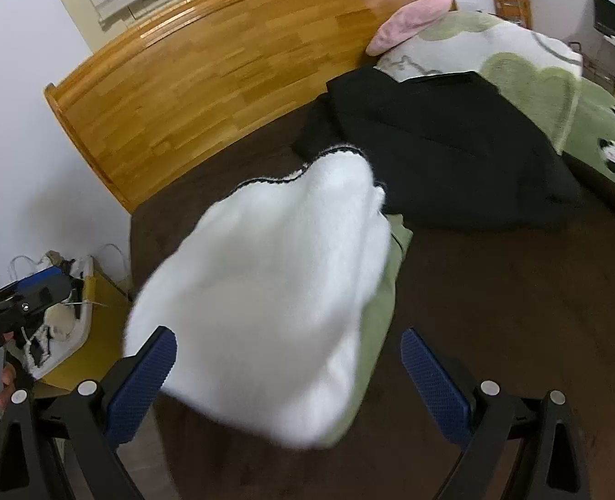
how far away is the green garment at (380, 310) from the camera in this shot
Give it in inches. Roughly is fine.
That's 13 inches.
Camera-to-point at (279, 236) range? Give it in inches. Roughly is fine.
That's 10 inches.
Could you work out the distance between the yellow box at (92, 340) and the point at (472, 211)? Give it in inches. Roughly is fine.
I get 42 inches.
How much more depth does the point at (450, 458) have than the point at (145, 376)? Give it in inches. Roughly is fine.
Something like 6 inches.
Checking: how far is the yellow box at (92, 340) from my camera right now? Give it in inches. Roughly is fine.
27 inches or so.
Give the depth of the point at (61, 203) relative to the camera. Give it in inches. Roughly is fine.
Maybe 27 inches.
